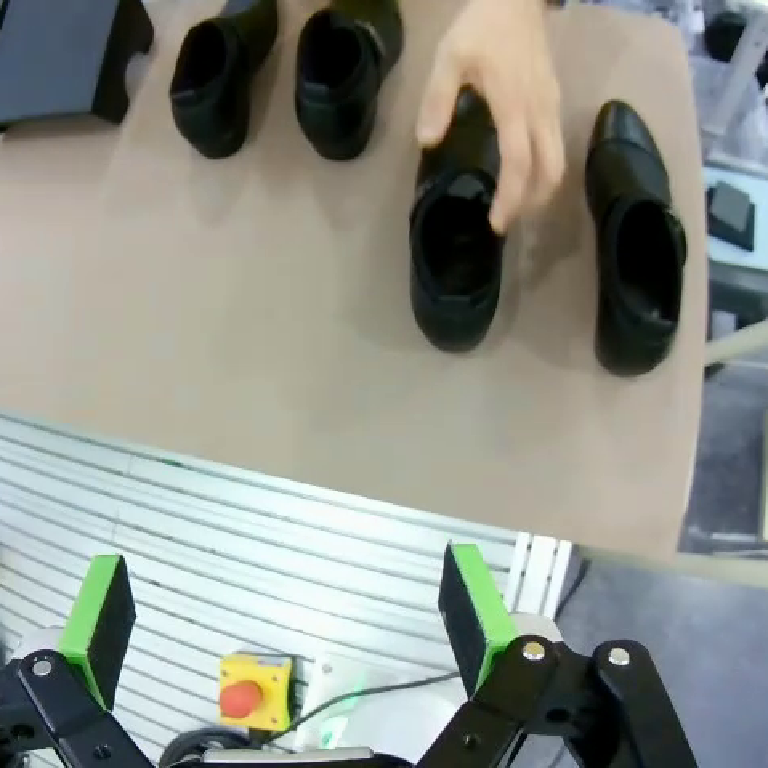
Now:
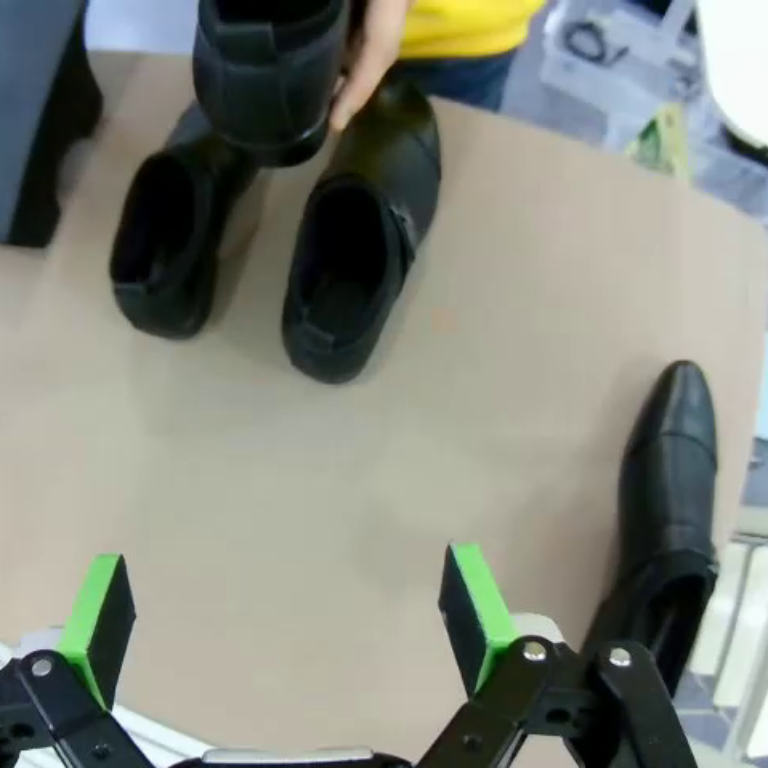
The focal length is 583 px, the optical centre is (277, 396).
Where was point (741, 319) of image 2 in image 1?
[667, 84]
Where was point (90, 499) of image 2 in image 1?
[162, 285]
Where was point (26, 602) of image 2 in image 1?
[106, 386]
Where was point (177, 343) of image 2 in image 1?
[222, 161]
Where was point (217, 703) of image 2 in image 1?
[275, 435]
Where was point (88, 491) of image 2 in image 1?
[160, 279]
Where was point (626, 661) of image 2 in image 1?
on the gripper
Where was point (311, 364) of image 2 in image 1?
[319, 131]
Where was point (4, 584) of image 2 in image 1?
[87, 377]
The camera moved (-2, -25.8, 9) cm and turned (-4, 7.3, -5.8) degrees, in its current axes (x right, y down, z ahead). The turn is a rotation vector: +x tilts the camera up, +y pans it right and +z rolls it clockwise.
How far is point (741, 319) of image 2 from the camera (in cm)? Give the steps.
Match in image 1: (667, 84)
Lens distortion: too large to triangulate
Depth by eye ≈ 39.9 cm
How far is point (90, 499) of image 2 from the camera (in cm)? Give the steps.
Match in image 1: (162, 285)
Lens distortion: too large to triangulate
Depth by eye ≈ 47.2 cm
